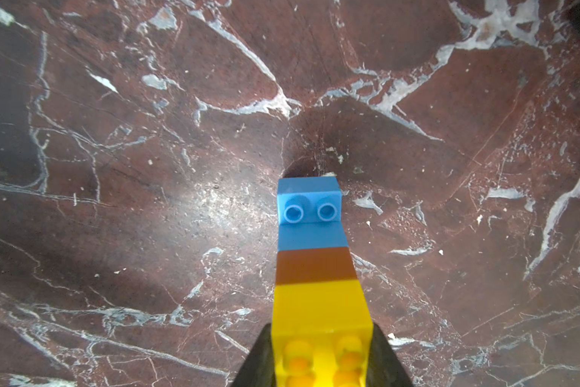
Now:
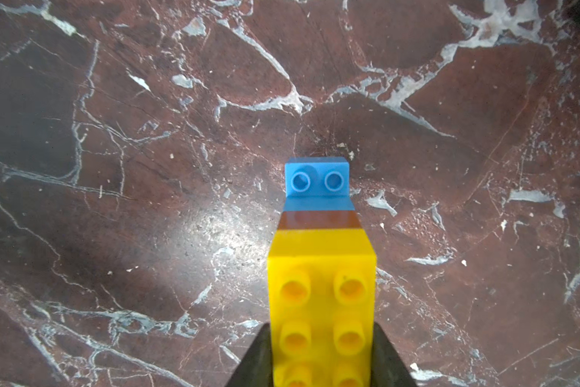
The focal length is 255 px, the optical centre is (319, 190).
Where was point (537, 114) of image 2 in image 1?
[522, 118]
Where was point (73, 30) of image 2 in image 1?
[10, 18]
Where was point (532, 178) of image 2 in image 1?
[510, 177]
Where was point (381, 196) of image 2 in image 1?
[369, 196]
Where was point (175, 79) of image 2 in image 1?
[145, 79]
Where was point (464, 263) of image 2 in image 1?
[441, 252]
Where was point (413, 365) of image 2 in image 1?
[390, 334]
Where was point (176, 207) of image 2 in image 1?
[160, 212]
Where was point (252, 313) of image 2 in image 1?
[244, 302]
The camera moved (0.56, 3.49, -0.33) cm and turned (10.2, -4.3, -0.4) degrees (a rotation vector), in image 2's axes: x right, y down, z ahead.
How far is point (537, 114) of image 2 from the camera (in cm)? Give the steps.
In image 1: (522, 118)
Lens distortion: small
Corrected for the turn = (522, 118) rotated by (-10.2, 4.3, 0.4) degrees = (548, 164)
Shift in y = 164 - 114 = 50 px
Pixels from centre = 164 - 190 = -26 px
Depth = (focal length · move down - pixels from centre · move ahead) / shift = (255 · 3.49 - (-26) · (-0.33)) / 50 = (889.95 - 8.58) / 50 = 881.37 / 50 = 17.6 cm
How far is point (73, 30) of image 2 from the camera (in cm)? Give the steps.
In image 1: (10, 18)
Lens distortion: small, but non-square pixels can throw off triangulation
Depth by eye ≈ 15.8 cm
